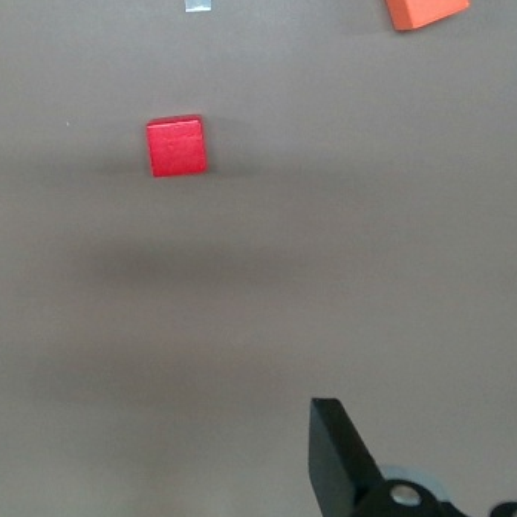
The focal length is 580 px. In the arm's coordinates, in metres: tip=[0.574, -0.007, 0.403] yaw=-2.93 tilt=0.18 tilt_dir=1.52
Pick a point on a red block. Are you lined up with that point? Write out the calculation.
Red block: at (176, 138)
Spot straight below the gripper: (185, 157)
Gap right in the image ≈ -0.008 m
Gap up in the image ≈ 0.017 m
Image right, in the arm's axes = (cos(yaw), sin(yaw)) = (cos(-2.93), sin(-2.93)) = (-0.978, -0.210)
Image up, in the arm's axes = (-sin(yaw), cos(yaw)) = (0.210, -0.978)
Move = gap right · image right + gap up · image up = -0.008 · (-0.978, -0.210) + 0.017 · (0.210, -0.978) = (0.011, -0.015) m
New position = tip + move = (0.574, -0.007) + (0.011, -0.015) = (0.585, -0.022) m
Distance to move = √(0.011² + (-0.015)²) = 0.019 m
Lined up (within 0.02 m)? 0.019 < 0.02, so yes
